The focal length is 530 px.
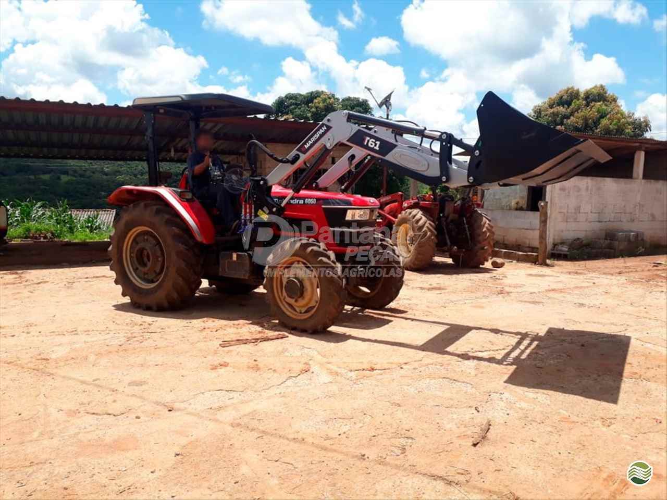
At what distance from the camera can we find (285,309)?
5.75 metres

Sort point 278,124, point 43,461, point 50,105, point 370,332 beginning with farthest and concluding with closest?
point 278,124 > point 50,105 > point 370,332 > point 43,461

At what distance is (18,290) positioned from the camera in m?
8.03

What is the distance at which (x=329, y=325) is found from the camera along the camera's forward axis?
555cm

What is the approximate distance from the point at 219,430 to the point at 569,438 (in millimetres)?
2275

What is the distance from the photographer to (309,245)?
5539 millimetres

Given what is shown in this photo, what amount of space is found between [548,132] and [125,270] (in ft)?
17.2

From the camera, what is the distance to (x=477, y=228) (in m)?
11.4

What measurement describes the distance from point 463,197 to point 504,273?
210 cm

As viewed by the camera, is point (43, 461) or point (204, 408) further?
point (204, 408)

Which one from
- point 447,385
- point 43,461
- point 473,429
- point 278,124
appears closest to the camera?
point 43,461

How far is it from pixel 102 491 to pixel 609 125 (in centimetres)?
2760

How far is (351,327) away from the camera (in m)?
6.00

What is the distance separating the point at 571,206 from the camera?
1453cm

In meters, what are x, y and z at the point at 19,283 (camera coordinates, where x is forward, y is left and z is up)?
(8.77, 5.14, -0.54)

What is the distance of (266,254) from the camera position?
6.18 metres

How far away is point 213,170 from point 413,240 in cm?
535

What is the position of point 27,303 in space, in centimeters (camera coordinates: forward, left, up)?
(703, 402, -71)

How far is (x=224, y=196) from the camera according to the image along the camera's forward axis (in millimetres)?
6598

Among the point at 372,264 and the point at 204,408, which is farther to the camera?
the point at 372,264

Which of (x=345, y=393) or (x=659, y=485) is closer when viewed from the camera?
(x=659, y=485)

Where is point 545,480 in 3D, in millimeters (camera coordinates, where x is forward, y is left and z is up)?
(3033, -1204, -1310)

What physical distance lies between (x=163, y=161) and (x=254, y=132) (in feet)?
19.1
